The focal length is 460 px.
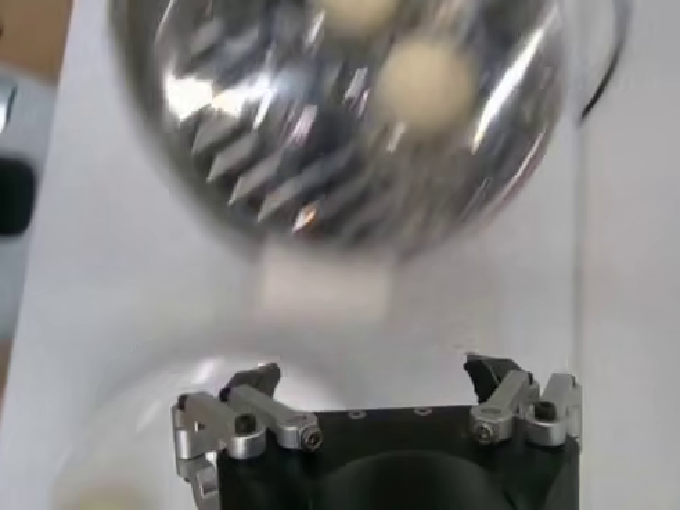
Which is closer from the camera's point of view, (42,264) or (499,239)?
(42,264)

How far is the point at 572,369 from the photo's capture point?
515 mm

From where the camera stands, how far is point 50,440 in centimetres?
43.6

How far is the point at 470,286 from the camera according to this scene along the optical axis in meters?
0.51

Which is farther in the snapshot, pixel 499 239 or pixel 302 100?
pixel 499 239

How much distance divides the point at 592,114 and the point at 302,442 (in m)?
0.56

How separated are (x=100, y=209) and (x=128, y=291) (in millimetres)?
88

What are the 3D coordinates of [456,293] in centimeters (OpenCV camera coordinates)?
(13.0, 4.3, 51.1)

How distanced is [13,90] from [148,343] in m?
0.86

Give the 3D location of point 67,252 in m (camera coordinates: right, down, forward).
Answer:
(-0.271, -0.002, 0.460)

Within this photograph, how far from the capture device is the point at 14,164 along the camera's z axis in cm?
94.8

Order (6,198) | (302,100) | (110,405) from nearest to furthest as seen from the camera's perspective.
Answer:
1. (302,100)
2. (110,405)
3. (6,198)

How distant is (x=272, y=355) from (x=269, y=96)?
0.26 metres

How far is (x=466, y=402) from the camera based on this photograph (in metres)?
0.50

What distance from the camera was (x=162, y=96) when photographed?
13.05 inches

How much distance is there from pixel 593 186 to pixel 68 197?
0.58m

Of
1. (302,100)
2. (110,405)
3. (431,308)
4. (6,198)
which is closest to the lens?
(302,100)

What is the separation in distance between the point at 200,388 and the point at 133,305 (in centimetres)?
10.7

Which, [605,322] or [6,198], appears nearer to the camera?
[605,322]

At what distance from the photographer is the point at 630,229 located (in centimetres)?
53.1

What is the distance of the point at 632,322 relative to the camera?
1.691ft

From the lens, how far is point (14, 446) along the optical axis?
43.1 cm

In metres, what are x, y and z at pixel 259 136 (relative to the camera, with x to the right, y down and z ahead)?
(-0.061, -0.091, 0.355)
